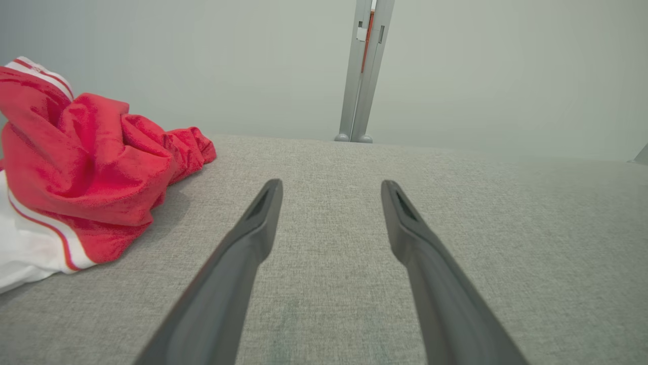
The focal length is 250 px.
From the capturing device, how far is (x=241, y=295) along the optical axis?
0.07 meters

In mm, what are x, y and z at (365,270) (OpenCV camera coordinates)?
(29, 66, 170)

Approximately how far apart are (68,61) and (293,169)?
655 mm

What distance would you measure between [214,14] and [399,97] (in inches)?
17.84

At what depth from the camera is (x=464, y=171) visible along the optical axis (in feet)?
1.00

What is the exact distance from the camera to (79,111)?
0.19 metres

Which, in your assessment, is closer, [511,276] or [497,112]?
[511,276]

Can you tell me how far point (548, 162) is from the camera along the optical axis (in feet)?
1.17

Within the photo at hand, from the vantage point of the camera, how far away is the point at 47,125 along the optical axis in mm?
153

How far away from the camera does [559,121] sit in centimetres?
67.8

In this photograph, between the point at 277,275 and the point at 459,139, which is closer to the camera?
the point at 277,275

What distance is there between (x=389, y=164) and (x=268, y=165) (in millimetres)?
144

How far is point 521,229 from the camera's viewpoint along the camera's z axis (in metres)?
0.22

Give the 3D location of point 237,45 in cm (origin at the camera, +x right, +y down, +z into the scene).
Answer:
(-18.9, -28.2, 53.7)

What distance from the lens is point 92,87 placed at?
563mm

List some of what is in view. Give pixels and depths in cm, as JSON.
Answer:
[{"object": "grey post", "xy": [362, 71], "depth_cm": 58.3}]

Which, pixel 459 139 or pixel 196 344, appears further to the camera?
pixel 459 139

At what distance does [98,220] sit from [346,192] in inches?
7.32
